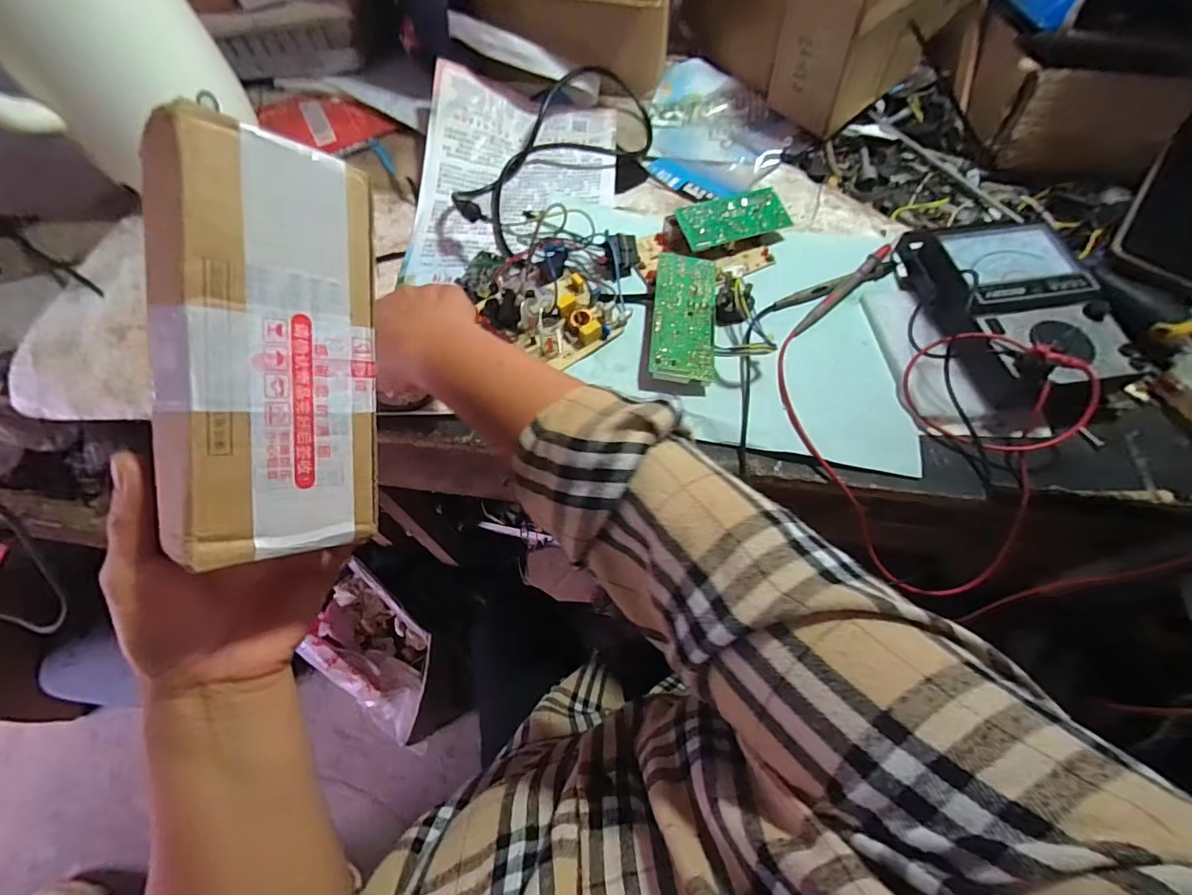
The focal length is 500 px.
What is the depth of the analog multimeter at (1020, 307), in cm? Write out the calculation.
Edges: (946, 229), (1061, 427)
Real span ≈ 19.3 cm
Apparent span = sqrt((1061 - 946)^2 + (427 - 229)^2) = 229 px
Depth = focal length * real span / apparent span = 500 * 19.3 / 229 = 42.1 cm
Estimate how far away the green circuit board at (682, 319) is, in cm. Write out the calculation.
Edges: (690, 257), (680, 384)
Real span ≈ 11.4 cm
Apparent span = sqrt((690 - 680)^2 + (384 - 257)^2) = 127 px
Depth = focal length * real span / apparent span = 500 * 11.4 / 127 = 44.9 cm
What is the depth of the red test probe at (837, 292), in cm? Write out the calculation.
Edges: (792, 331), (888, 259)
Real span ≈ 11.0 cm
Apparent span = sqrt((888 - 792)^2 + (331 - 259)^2) = 120 px
Depth = focal length * real span / apparent span = 500 * 11.0 / 120 = 45.8 cm
